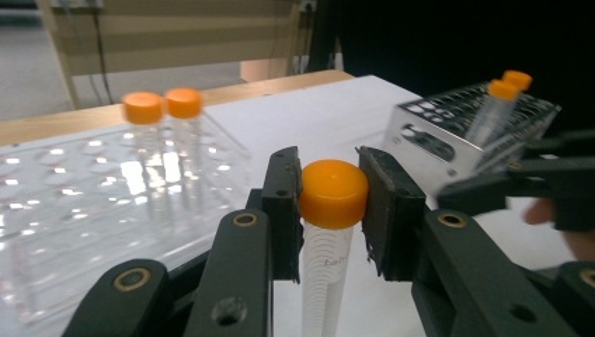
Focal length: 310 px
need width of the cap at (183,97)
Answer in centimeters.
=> The cap at (183,97) measures 2.0cm across.
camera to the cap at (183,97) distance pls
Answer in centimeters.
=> The scene depth at the cap at (183,97) is 17.9cm.
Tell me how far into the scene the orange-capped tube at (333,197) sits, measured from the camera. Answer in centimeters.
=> The orange-capped tube at (333,197) is at a depth of 9.2cm.
